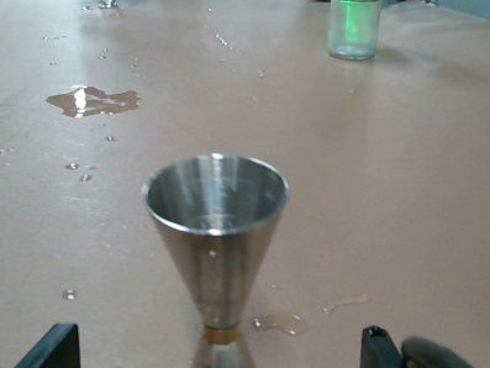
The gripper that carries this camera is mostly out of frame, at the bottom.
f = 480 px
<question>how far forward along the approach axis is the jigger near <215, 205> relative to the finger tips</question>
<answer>15 mm</answer>
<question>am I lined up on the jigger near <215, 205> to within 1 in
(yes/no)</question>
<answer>No</answer>
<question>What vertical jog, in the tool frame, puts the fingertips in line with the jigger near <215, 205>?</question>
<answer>48 mm up</answer>
